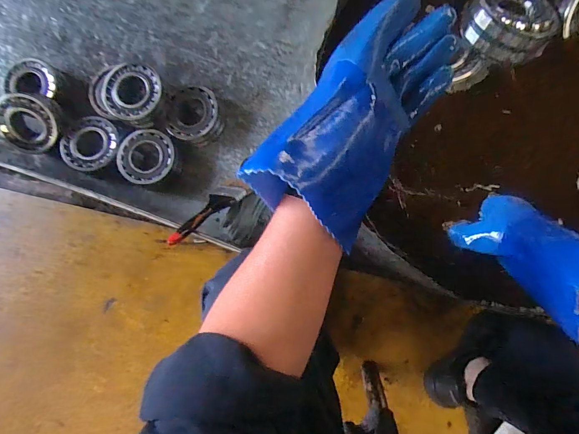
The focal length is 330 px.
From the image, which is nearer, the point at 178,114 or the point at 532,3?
the point at 532,3

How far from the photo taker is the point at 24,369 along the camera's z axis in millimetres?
835

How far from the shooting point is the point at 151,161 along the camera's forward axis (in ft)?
2.171

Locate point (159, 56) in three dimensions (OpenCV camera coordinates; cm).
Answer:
(-27.7, -34.3, 72.1)

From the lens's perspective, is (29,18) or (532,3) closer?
(532,3)

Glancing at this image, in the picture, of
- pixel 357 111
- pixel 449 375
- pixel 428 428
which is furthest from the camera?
pixel 428 428

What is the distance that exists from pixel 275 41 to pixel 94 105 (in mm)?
391

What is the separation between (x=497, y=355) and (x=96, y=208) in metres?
0.902

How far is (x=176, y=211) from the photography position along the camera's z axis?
69.4 centimetres

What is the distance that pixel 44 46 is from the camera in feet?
2.424

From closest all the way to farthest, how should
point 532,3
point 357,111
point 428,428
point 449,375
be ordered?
point 357,111 < point 532,3 < point 449,375 < point 428,428

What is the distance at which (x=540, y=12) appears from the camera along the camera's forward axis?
443 mm

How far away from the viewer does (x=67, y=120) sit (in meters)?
0.679

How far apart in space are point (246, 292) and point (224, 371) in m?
0.056

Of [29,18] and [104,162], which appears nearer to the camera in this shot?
[104,162]

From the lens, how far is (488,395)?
55.9cm

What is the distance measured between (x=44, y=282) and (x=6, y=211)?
0.676ft

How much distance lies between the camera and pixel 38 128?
68.7 cm

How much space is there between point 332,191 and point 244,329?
12.0 cm

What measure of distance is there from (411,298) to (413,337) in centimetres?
8.8

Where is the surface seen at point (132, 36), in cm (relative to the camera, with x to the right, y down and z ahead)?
(-33.6, -38.9, 73.0)

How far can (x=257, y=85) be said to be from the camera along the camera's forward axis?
694mm

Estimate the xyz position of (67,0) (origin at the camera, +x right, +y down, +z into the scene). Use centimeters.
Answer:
(-48.4, -47.3, 74.5)
